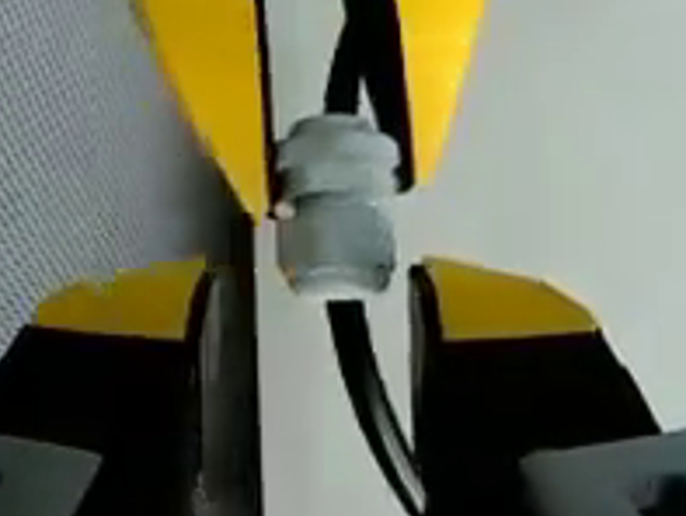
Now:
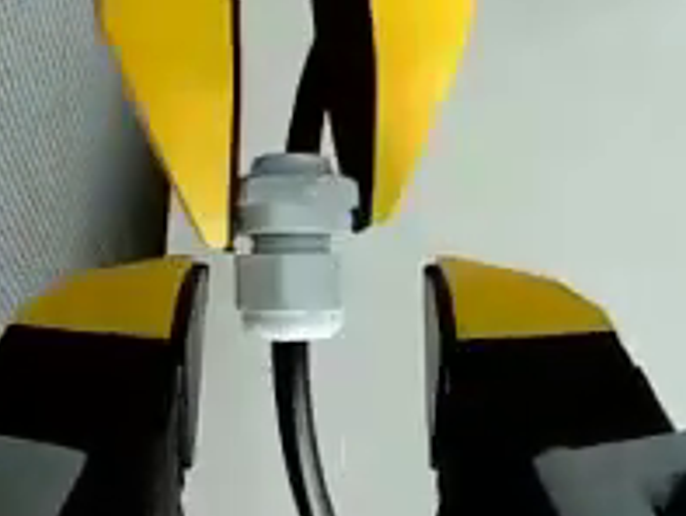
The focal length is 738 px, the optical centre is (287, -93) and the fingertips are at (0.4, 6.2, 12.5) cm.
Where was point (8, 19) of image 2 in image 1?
[75, 44]
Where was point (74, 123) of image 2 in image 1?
[148, 132]
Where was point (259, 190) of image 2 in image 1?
[296, 151]
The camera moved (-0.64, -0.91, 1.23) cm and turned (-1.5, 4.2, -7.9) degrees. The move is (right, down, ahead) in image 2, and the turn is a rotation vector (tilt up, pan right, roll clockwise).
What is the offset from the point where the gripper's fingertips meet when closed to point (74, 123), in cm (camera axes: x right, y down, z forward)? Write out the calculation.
Same point in image 1: (148, 132)
Lens distortion: too large to triangulate
Estimated depth ≈ 27.5 cm
Right of the camera ≈ -8.4 cm
Down from the camera ≈ 8.6 cm
Offset = (right, down, depth) - fingertips = (-8.4, 8.6, 27.5) - (0.4, 6.2, 12.5) = (-8.8, 2.4, 15.0) cm
Between the fingers? no
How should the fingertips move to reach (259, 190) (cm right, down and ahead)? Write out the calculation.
Same point in image 1: (296, 151)
Lens distortion: too large to triangulate
Estimated depth ≈ 11.5 cm
Right of the camera ≈ -0.5 cm
Down from the camera ≈ 4.6 cm
Offset = (right, down, depth) - fingertips = (-0.5, 4.6, 11.5) - (0.4, 6.2, 12.5) = (-0.9, -1.6, -1.0) cm
Between the fingers? maybe
